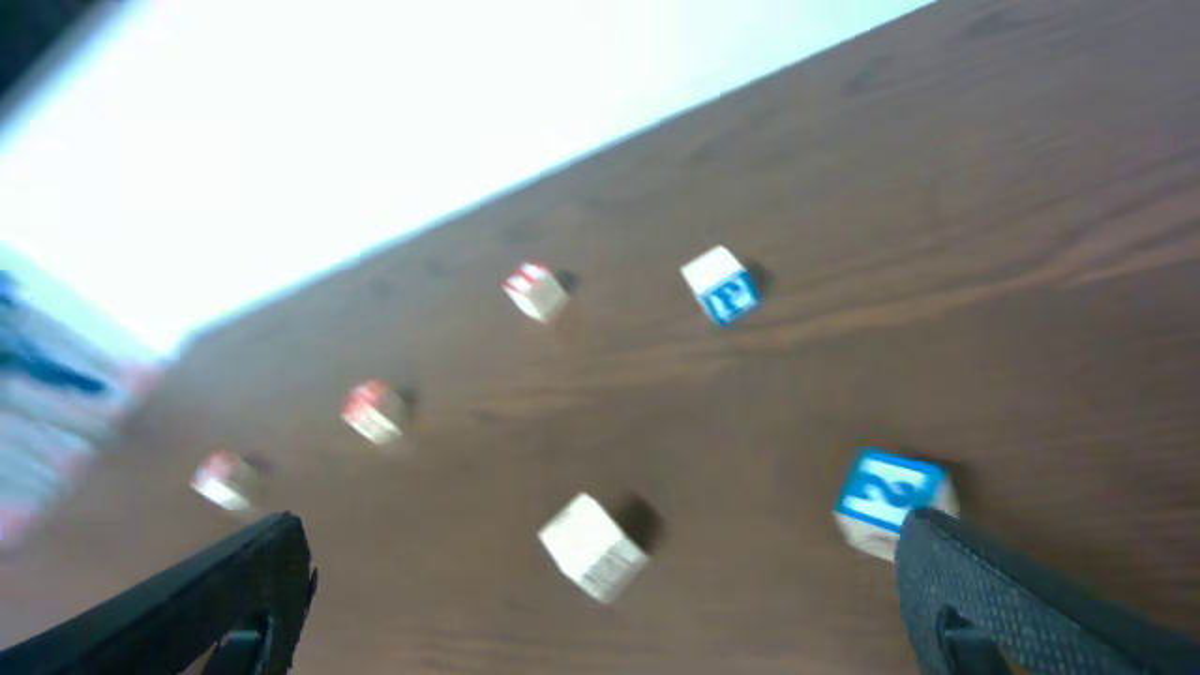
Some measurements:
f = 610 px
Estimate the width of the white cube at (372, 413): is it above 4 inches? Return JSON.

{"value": false}

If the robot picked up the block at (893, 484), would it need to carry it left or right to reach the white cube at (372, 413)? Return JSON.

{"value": "left"}

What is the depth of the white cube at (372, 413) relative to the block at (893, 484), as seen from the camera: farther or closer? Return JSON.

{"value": "farther"}

